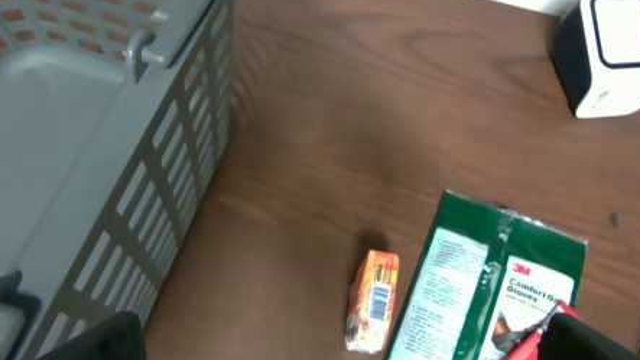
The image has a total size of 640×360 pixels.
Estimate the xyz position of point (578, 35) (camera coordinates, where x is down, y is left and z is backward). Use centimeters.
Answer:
(-15.6, -28.0, -49.2)

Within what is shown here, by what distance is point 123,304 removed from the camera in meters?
0.275

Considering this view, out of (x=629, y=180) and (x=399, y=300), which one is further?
(x=629, y=180)

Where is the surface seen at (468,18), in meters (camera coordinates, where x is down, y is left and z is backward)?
(-0.200, -0.184, -0.570)

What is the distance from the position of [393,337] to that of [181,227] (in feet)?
0.650

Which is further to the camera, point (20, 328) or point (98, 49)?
point (98, 49)

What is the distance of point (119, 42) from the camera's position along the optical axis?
42.0cm

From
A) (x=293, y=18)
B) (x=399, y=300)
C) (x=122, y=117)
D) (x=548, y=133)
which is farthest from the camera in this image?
(x=293, y=18)

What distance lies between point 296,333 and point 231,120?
21.8 cm

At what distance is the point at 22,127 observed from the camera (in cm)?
42.7

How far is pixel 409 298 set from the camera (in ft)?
1.354

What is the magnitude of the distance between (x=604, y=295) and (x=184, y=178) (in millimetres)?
398

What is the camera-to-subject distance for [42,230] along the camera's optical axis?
0.151 meters

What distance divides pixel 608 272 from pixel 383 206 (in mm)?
231

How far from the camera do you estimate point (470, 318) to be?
401 millimetres

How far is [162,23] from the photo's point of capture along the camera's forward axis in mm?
184

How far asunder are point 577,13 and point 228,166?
0.403m

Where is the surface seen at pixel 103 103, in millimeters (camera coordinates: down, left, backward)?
(-72, 203, -446)

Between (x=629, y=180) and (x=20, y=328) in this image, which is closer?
(x=20, y=328)

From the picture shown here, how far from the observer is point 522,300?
15.79 inches

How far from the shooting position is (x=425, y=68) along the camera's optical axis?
53.1 centimetres

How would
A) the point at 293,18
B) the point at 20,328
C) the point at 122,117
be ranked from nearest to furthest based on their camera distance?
the point at 20,328 → the point at 122,117 → the point at 293,18

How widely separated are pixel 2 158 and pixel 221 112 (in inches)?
8.39
